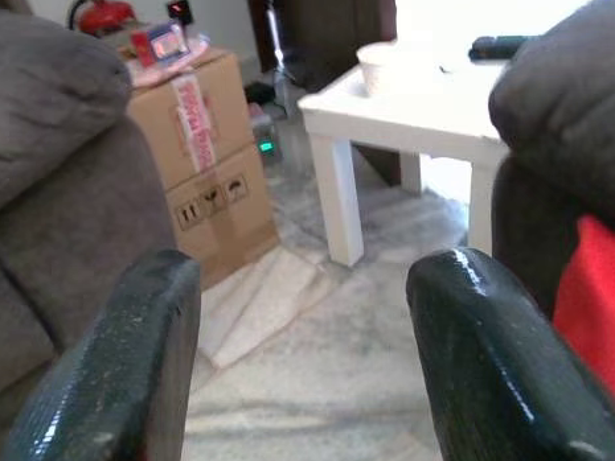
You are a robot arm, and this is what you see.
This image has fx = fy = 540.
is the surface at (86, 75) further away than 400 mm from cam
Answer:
Yes
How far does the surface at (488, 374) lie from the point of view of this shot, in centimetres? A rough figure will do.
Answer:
7 cm
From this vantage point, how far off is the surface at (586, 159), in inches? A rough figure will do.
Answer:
14 in
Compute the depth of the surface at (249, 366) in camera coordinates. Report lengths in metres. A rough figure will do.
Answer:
0.89 m
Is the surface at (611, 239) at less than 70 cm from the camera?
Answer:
Yes
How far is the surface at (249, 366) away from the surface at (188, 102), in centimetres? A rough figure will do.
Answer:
46 cm
